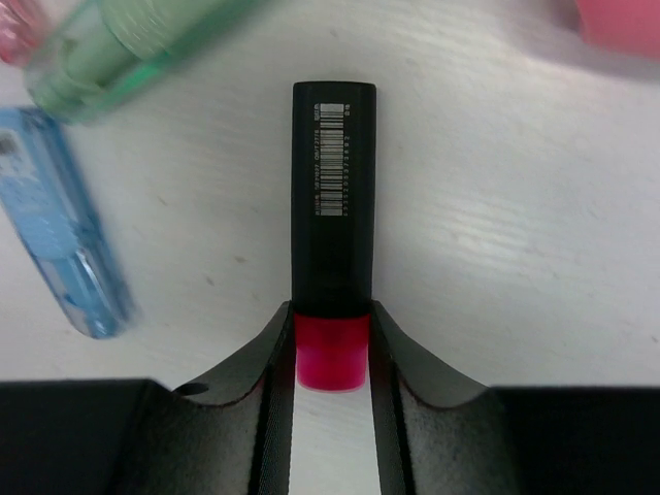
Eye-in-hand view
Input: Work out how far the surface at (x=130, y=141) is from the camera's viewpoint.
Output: Depth: 132 millimetres.
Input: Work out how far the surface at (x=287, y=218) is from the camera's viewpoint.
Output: Depth: 139 millimetres.
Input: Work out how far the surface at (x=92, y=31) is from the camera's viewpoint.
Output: Depth: 108 millimetres.
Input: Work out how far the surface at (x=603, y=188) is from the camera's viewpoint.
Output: Depth: 129 millimetres.
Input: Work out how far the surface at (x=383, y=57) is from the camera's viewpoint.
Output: Depth: 118 millimetres.
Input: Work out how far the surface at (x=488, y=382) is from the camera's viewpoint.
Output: Depth: 162 millimetres.
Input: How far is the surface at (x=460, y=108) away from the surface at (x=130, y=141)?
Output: ~106 millimetres
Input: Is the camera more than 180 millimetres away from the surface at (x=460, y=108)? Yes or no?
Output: No
